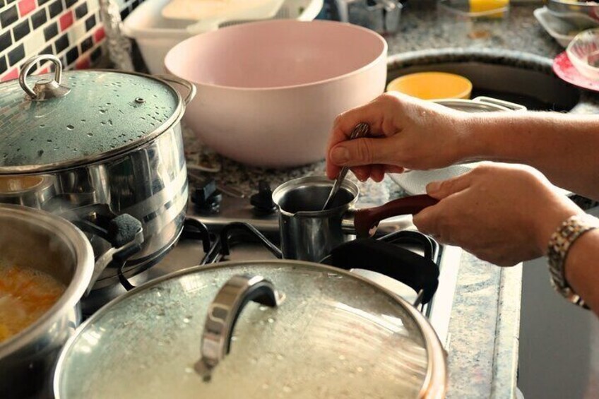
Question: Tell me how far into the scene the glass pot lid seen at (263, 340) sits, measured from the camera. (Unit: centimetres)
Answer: The depth is 88.1 cm.

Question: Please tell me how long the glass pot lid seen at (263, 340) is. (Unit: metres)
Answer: It measures roughly 0.288 m.

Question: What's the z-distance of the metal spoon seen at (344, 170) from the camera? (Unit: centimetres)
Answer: I'd say 111.1 cm.

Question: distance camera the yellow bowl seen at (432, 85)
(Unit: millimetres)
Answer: Roughly 1543 mm.

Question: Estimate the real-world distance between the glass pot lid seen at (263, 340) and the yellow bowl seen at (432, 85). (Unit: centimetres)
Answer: It's about 74.0 cm.

